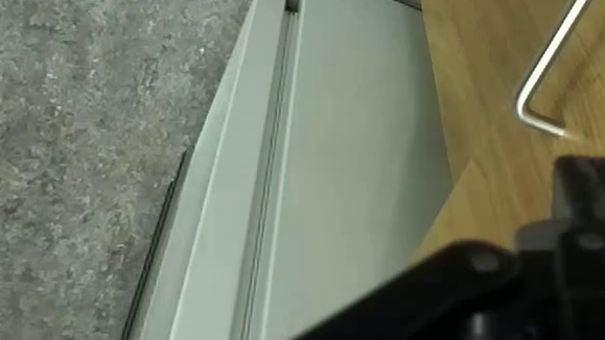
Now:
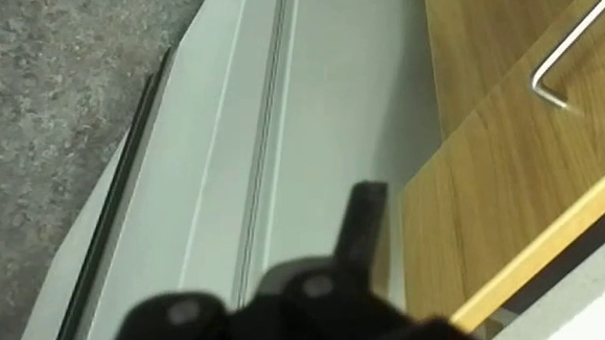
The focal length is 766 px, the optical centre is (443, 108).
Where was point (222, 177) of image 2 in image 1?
[205, 277]
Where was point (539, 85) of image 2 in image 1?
[527, 111]
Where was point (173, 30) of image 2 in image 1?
[193, 133]
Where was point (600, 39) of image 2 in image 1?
[591, 45]
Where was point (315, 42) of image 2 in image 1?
[315, 117]
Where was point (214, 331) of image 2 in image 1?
on the gripper
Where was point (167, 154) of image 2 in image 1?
[168, 261]
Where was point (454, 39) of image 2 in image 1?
[459, 90]
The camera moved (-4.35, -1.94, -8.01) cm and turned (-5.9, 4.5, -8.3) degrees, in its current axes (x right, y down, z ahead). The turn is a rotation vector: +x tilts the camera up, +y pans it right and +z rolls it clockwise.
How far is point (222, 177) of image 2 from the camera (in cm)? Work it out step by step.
In image 1: (205, 277)
Lens distortion: small
Corrected for the turn = (205, 277) rotated by (5.9, -4.5, 8.3) degrees = (125, 159)
Parallax in x = 125 - 222 = -97 px
Pixels from centre = 125 - 443 = -318 px
Depth = (focal length × move right - pixels from centre × move ahead) / parallax = (766 × (-4.35) - (-318) × (-8.01)) / (-97) = (-3332.1 - 2547.18) / (-97) = -5879.28 / (-97) = 60.6 cm
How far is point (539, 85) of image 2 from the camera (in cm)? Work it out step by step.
In image 1: (527, 111)
Lens distortion: small
Corrected for the turn = (527, 111) rotated by (5.9, -4.5, 8.3) degrees = (471, 40)
Parallax in x = 471 - 539 = -68 px
Pixels from centre = 471 - 443 = 28 px
Depth = (focal length × move right - pixels from centre × move ahead) / parallax = (766 × (-4.35) - 28 × (-8.01)) / (-68) = (-3332.1 - (-224.28)) / (-68) = -3107.82 / (-68) = 45.7 cm
